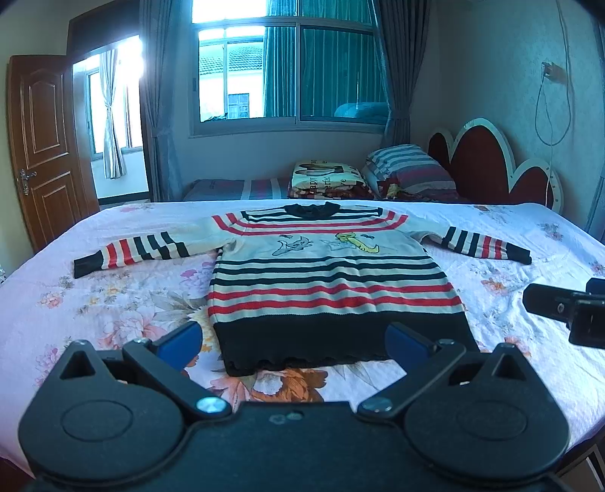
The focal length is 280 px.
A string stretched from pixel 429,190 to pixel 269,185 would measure 1.12 metres.
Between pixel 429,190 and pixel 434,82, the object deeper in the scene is pixel 434,82.
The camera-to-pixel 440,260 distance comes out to 0.57 metres.
